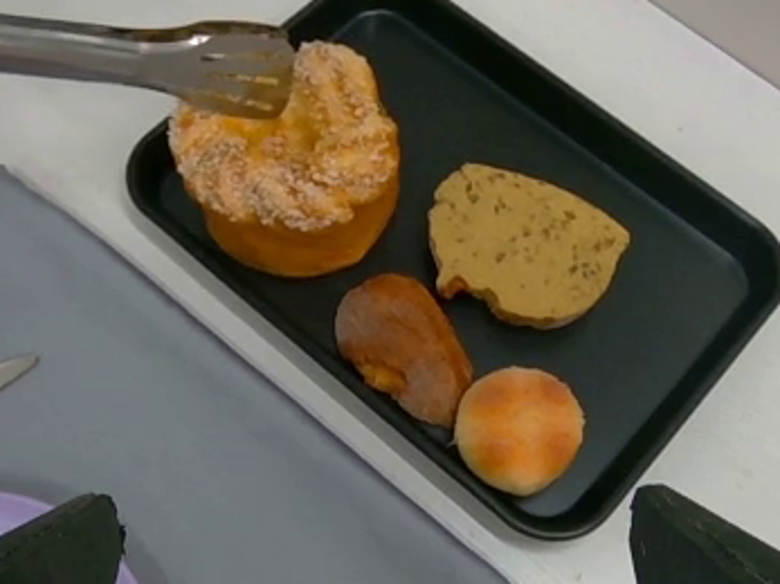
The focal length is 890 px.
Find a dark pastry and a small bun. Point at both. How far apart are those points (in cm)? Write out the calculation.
Dark pastry: at (401, 349), depth ≈ 48.1 cm
Small bun: at (520, 427), depth ≈ 44.9 cm
Difference across the image ≈ 7.3 cm
Depth difference = 48.1 - 44.9 = 3.2 cm
Distance = sqrt(difference across the image^2 + depth difference^2) = sqrt(7.3^2 + 3.2^2) = 8.0 cm
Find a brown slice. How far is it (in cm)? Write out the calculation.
Position in the image: (529, 243)
Edges: (429, 210), (607, 286)
Size in the image = sqrt((607 - 429)^2 + (286 - 210)^2) = 194 px
Actual size ≈ 10.9 cm
Depth = focal length * actual size / size in the image = 890 * 10.9 / 194 = 50.0 cm
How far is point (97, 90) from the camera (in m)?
0.555
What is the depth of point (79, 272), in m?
0.499
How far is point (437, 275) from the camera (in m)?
0.520
